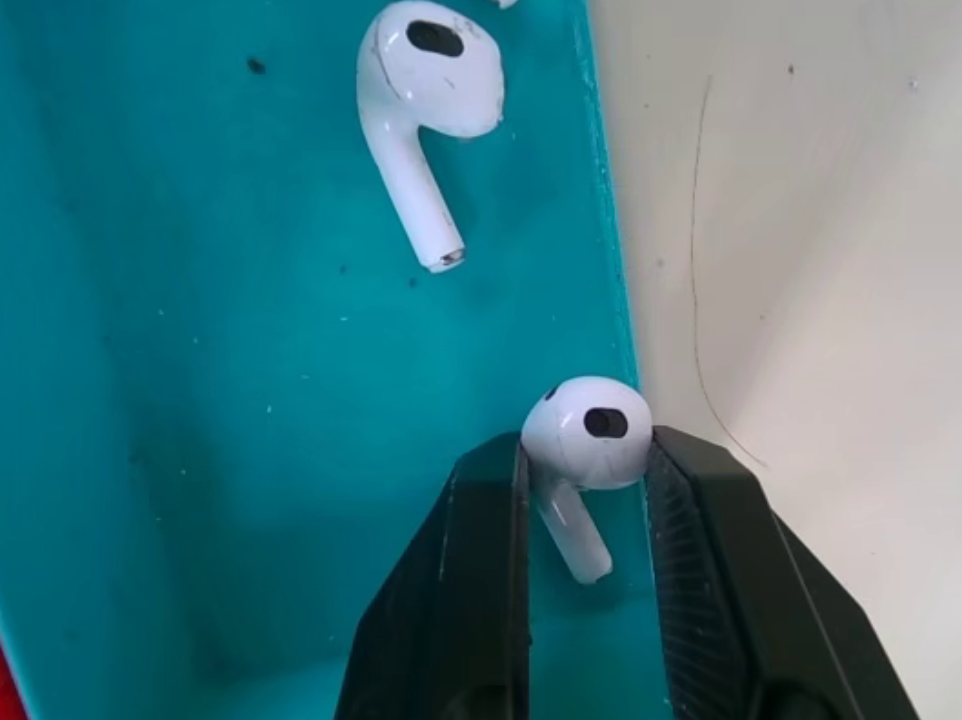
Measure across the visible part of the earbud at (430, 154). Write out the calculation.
Physical span ≈ 3.3 cm
Edge pixels: (430, 2), (430, 270)
Span in pixels = 270 − 2 = 268 px
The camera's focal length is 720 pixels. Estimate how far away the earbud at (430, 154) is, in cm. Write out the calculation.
Distance from the camera = focal length × physical span ÷ span in pixels = 720 × 3.3 ÷ 268 = 8.9 cm
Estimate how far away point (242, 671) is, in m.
0.119
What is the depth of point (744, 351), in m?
0.123
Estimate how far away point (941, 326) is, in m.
0.127
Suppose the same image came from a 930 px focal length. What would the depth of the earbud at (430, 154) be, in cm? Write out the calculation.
Distance from the camera = focal length × physical span ÷ span in pixels = 930 × 3.3 ÷ 268 = 11.5 cm
